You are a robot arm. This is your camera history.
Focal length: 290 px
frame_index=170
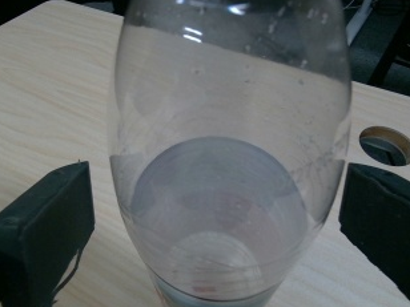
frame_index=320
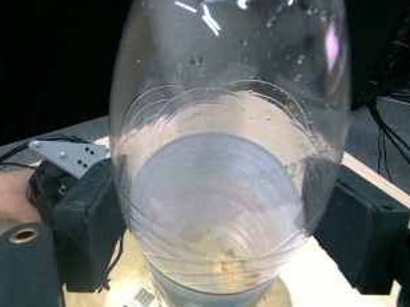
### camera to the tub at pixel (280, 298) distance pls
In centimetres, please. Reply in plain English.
Estimated at 21.1 cm.

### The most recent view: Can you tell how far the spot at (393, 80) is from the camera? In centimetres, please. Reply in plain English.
Approximately 182.7 cm.

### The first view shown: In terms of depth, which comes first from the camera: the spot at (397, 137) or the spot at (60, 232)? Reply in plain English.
The spot at (60, 232) is the nearer one.

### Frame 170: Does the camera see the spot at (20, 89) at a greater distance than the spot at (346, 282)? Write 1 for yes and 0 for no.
1

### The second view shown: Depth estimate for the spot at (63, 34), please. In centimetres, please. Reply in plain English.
It's 86.2 cm away.

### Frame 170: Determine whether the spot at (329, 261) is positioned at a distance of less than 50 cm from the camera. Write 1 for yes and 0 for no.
1

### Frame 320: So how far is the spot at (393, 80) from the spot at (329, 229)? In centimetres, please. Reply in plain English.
It comes to 212.1 cm.

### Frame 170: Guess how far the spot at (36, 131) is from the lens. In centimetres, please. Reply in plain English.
Approximately 29.7 cm.

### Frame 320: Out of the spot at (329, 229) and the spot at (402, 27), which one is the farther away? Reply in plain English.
Probably the spot at (402, 27).

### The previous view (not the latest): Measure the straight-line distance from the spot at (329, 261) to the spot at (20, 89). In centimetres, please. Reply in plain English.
37.5 cm

